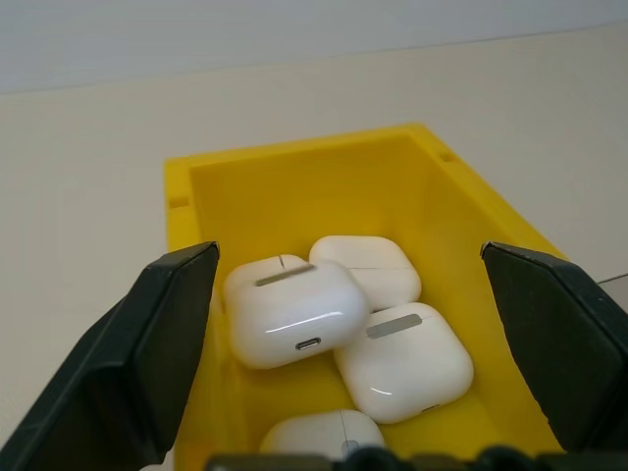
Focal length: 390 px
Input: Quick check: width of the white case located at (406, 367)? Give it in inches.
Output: 2.0 inches
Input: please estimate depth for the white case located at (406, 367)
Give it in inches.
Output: 6.0 inches
